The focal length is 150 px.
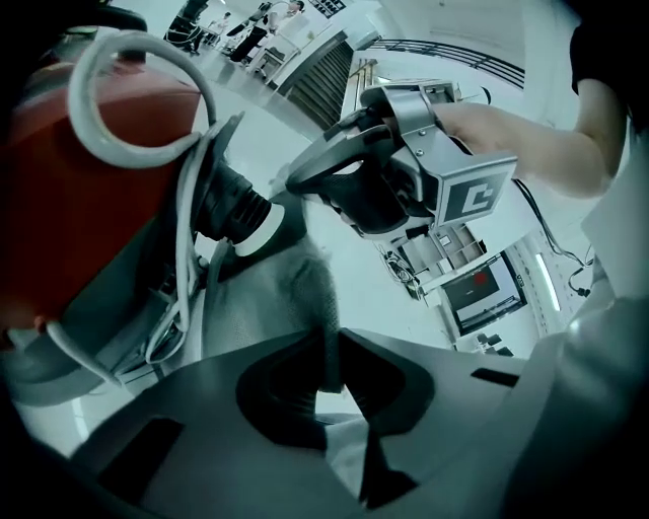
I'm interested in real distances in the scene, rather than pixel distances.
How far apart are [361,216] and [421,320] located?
7.697 feet

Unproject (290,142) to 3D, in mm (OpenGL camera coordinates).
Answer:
(-216, 703, -803)

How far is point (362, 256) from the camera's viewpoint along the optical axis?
133.3cm

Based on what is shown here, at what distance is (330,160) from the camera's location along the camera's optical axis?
0.125 m

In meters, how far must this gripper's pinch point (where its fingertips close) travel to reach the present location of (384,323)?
1.145

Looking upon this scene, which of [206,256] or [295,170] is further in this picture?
[206,256]

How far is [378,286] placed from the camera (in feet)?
4.240

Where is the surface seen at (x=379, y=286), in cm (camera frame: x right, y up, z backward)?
(47.6, -26.3, -130.2)

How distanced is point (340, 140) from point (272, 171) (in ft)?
3.215

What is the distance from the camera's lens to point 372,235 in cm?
13.6

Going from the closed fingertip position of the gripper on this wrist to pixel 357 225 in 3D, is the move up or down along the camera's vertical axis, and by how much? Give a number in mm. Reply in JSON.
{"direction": "up", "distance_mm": 83}

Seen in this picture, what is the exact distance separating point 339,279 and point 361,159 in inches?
32.07

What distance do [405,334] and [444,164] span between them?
5.143 ft

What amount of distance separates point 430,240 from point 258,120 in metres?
2.851

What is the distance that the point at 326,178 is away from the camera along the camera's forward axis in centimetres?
14.3

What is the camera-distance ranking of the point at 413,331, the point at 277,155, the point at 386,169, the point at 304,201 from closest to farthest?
the point at 386,169
the point at 304,201
the point at 277,155
the point at 413,331

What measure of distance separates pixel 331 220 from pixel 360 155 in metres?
1.122

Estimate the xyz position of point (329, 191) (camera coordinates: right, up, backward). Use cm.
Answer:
(0.3, 6.6, -14.7)

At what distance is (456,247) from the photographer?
6.984 feet

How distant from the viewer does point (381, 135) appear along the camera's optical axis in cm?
10.3

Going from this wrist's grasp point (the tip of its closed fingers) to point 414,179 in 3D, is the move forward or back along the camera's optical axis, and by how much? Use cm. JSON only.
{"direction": "back", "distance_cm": 2.2}

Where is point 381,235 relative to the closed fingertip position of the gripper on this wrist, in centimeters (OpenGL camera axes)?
(4.3, 7.2, -2.4)

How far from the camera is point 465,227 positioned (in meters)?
2.055

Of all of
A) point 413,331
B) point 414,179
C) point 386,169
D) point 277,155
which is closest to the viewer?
point 414,179

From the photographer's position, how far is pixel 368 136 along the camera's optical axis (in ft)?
0.345

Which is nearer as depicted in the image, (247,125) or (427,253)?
(247,125)

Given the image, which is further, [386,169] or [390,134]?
[386,169]
